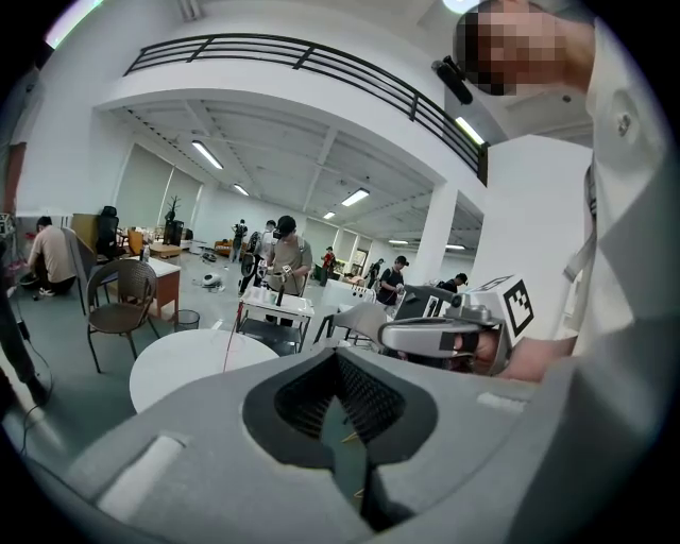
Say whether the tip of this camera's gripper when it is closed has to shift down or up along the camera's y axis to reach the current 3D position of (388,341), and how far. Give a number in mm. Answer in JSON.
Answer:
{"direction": "down", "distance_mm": 23}

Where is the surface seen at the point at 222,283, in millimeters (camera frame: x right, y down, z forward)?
(-2615, 331, 3230)

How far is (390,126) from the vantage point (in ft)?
4.288

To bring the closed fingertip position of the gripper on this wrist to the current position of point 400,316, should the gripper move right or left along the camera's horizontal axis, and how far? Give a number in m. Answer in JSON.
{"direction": "right", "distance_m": 0.549}

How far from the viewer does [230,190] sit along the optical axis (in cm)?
444.3

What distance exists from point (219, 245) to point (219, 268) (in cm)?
115.4

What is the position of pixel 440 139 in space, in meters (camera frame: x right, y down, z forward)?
(1.473, -1.832, 1.659)

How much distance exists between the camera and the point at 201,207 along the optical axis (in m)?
4.207

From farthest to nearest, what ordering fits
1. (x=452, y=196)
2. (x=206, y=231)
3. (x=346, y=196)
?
1. (x=206, y=231)
2. (x=346, y=196)
3. (x=452, y=196)

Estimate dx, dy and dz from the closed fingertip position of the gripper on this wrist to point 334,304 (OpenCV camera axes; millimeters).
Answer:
(-69, 930, 4235)

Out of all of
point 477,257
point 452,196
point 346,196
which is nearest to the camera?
point 452,196

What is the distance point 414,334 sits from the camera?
0.474ft

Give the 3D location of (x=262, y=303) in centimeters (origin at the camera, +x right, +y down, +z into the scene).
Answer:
(-67.1, 31.7, 137.4)

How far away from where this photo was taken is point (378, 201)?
3641mm

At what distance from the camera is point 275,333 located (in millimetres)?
1581

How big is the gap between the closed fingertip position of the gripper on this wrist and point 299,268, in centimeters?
171.4

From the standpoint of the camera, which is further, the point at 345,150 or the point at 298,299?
the point at 345,150

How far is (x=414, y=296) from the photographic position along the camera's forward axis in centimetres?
120.6

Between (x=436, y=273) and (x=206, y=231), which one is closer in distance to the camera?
(x=436, y=273)

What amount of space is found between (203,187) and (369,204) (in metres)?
5.358

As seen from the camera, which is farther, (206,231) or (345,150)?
(206,231)

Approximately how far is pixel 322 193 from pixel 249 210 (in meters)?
2.563

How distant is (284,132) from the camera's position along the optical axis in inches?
75.28

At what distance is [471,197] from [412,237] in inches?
104.34

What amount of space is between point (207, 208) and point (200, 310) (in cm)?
411.3

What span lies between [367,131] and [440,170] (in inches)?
38.65

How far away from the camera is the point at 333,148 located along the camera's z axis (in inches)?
82.57
